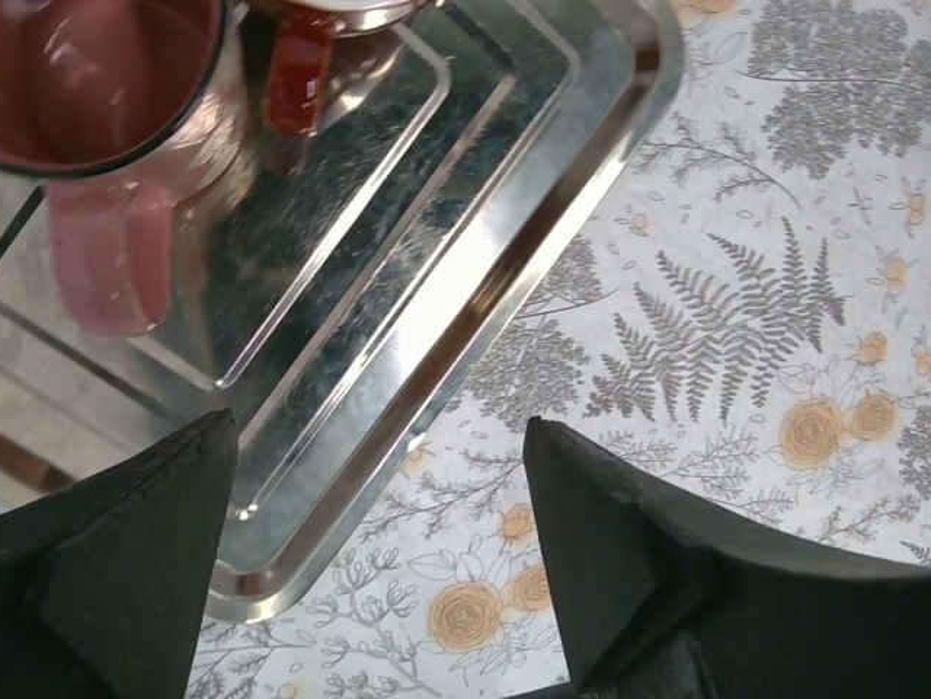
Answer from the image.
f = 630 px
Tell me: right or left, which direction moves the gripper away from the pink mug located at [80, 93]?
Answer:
right
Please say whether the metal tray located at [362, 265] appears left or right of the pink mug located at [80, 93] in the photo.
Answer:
right
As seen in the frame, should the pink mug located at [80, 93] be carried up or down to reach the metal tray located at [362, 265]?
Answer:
down
